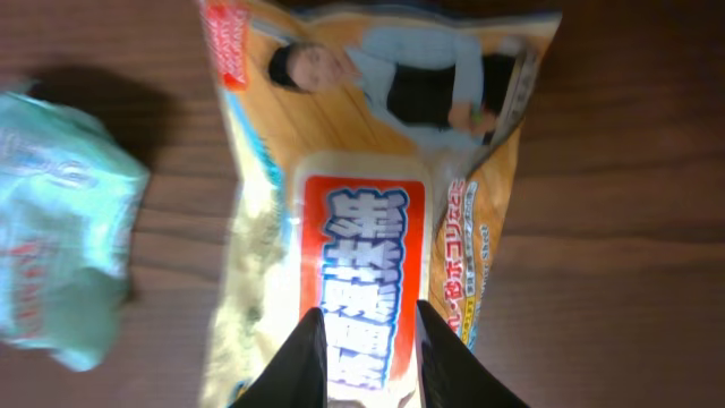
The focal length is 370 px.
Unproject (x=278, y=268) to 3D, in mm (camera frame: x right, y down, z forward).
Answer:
(-26, 21, 119)

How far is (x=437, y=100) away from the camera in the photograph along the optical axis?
0.366ft

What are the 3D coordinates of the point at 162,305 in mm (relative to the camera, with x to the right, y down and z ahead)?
(-100, 52, 186)

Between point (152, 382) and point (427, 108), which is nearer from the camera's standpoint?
point (427, 108)

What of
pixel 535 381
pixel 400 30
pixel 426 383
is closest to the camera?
pixel 426 383

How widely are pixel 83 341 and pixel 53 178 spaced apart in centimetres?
7.3

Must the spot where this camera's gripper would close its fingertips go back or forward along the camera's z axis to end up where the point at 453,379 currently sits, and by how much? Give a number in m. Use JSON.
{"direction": "back", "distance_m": 0.035}

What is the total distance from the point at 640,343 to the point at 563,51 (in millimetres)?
140

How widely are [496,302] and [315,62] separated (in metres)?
0.135

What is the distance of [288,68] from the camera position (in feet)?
0.352

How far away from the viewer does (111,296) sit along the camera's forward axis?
0.177 metres

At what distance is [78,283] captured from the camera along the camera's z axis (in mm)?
165

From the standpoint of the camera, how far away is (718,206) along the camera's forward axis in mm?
158

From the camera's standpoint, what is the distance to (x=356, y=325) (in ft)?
0.386

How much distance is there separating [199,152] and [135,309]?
91mm

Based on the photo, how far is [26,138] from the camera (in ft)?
0.438

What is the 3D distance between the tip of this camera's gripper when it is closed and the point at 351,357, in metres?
0.029

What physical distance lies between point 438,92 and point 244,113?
0.200ft

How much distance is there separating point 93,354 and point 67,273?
3.7cm

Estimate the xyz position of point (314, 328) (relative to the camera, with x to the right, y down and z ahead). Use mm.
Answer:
(-10, 28, 80)

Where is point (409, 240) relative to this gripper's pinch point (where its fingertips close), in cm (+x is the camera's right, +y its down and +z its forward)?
(1.6, -2.3, 1.9)

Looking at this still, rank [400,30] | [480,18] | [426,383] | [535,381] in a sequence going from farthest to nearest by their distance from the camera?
1. [535,381]
2. [480,18]
3. [400,30]
4. [426,383]

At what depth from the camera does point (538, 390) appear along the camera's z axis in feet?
0.595

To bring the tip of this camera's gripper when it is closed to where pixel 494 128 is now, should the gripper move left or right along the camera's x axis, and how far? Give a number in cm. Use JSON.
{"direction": "right", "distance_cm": 4.4}

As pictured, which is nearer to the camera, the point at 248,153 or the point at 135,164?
the point at 248,153

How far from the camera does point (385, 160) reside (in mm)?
110

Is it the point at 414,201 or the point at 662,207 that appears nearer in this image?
the point at 414,201
